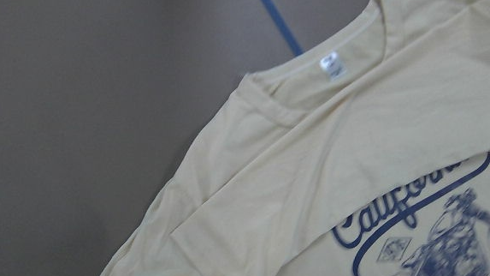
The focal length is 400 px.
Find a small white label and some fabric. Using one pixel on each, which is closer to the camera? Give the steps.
Small white label: pixel (331, 63), depth ≈ 42.5 cm
Fabric: pixel (331, 255), depth ≈ 38.5 cm
Comparison: 38.5 < 42.5
Closer to the camera: fabric
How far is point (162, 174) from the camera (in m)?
0.415
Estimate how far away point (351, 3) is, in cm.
43.6
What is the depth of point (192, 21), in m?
0.444
